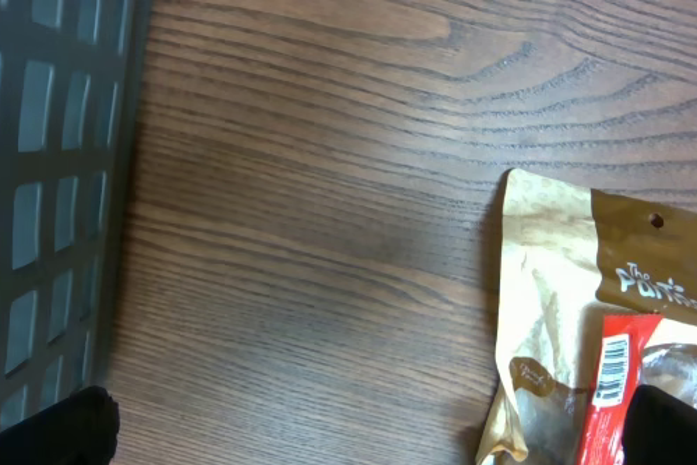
end-effector offset to the grey basket at column 25, row 63: 0.104 m left; 0.064 m up; 0.080 m forward.
TCP to the red barcoded wrapper at column 627, row 333 along tool axis: 0.093 m.
the red barcoded wrapper at column 627, row 333 left/right of gripper: Right.
the brown pouch at column 608, row 253 left-right relation to gripper: Right.
the brown pouch at column 608, row 253 distance from viewpoint: 0.211 m.
